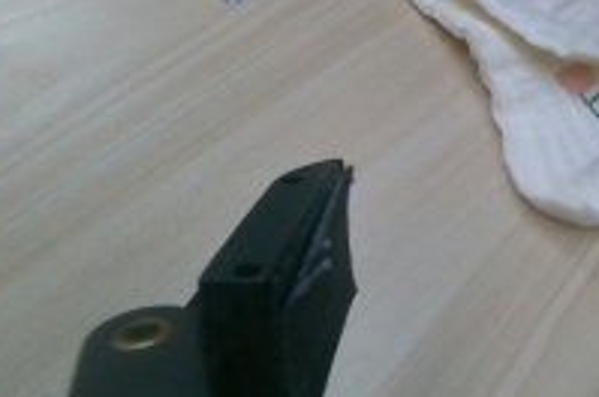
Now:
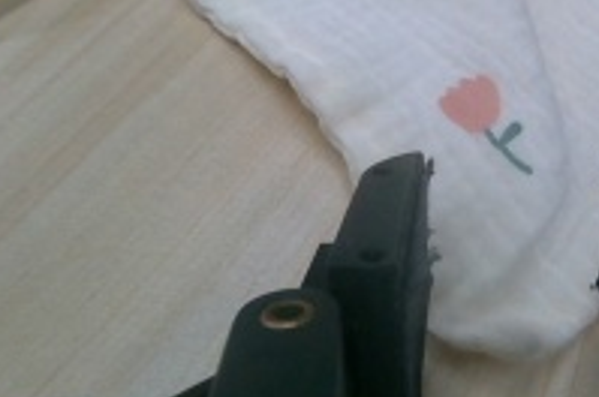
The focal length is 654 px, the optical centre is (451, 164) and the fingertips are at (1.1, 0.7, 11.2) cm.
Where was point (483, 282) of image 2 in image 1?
[561, 176]
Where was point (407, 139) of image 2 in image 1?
[532, 91]
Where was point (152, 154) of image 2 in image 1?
[369, 70]
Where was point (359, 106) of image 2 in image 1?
[508, 63]
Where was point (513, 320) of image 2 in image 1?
[575, 196]
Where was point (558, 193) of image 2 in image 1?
out of view
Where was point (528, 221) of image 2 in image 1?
[596, 148]
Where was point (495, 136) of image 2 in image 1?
[586, 98]
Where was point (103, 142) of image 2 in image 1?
[343, 57]
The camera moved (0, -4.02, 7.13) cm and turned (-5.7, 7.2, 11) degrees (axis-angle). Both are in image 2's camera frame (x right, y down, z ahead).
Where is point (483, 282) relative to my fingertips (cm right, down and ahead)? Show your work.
Same point in image 1: (561, 176)
Lens distortion: small
Corrected for the turn = (561, 176) rotated by (5.7, -7.2, -11) degrees = (473, 98)
Shift in y = 98 - 282 = -184 px
Pixels from centre = 98 - 164 = -66 px
Depth = (focal length * move down - pixels from centre * move ahead) / shift = (654 * (-4.02) - (-66) * 7.13) / (-184) = (-2629.08 - (-470.58)) / (-184) = -2158.5 / (-184) = 11.7 cm
Right of the camera = (x - centre x) * depth / focal length = (483 - 451) * 11.7 / 654 = 0.6 cm
Down from the camera = (y - centre y) * depth / focal length = (282 - 164) * 11.7 / 654 = 2.1 cm
From the fingertips = (right, down, depth) - fingertips = (0.6, 2.1, 11.7) - (1.1, 0.7, 11.2) = (-0.5, 1.4, 0.5) cm
Would the fingertips close on that exact spot? maybe
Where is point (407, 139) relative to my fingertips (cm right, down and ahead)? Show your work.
Same point in image 1: (532, 91)
Lens distortion: small
Corrected for the turn = (532, 91) rotated by (5.7, -7.2, -11) degrees = (429, 19)
Shift in y = 19 - 139 = -120 px
Pixels from centre = 19 - 164 = -145 px
Depth = (focal length * move down - pixels from centre * move ahead) / shift = (654 * (-4.02) - (-145) * 7.13) / (-120) = (-2629.08 - (-1033.85)) / (-120) = -1595.23 / (-120) = 13.3 cm
Right of the camera = (x - centre x) * depth / focal length = (407 - 451) * 13.3 / 654 = -0.9 cm
Down from the camera = (y - centre y) * depth / focal length = (139 - 164) * 13.3 / 654 = -0.5 cm
From the fingertips = (right, down, depth) - fingertips = (-0.9, -0.5, 13.3) - (1.1, 0.7, 11.2) = (-2.0, -1.2, 2.1) cm
Would the fingertips close on that exact spot? no
